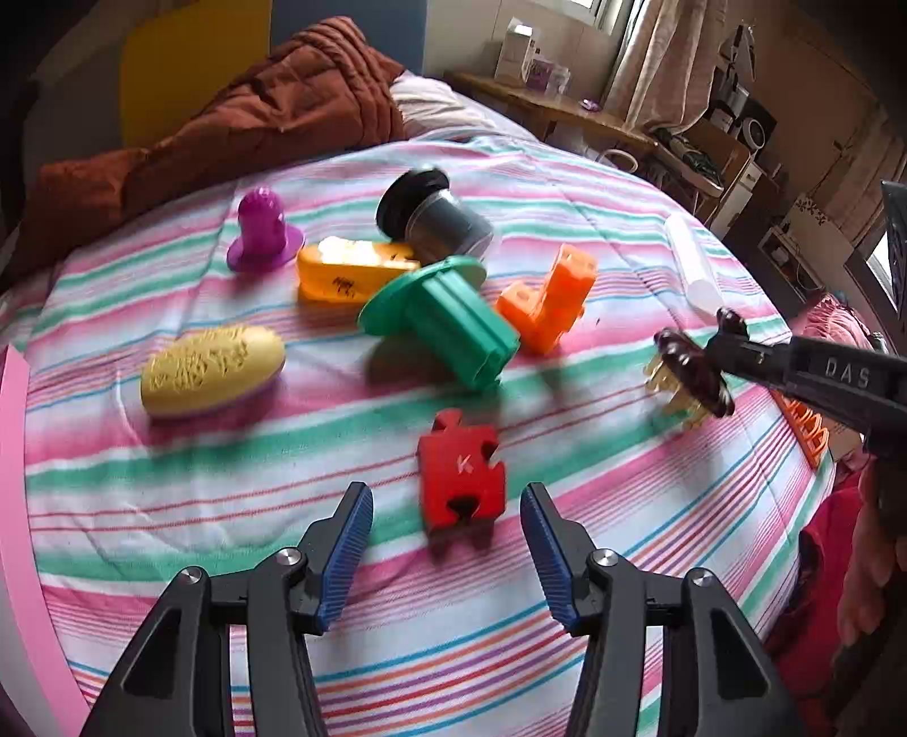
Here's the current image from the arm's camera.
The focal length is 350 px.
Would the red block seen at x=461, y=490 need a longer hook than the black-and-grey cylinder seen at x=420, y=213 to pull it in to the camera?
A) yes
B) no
B) no
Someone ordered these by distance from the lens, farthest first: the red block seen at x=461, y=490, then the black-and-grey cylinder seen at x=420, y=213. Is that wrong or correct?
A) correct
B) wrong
B) wrong
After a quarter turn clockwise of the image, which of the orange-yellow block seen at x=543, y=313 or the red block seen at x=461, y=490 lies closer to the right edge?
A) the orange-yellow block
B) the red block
A) the orange-yellow block
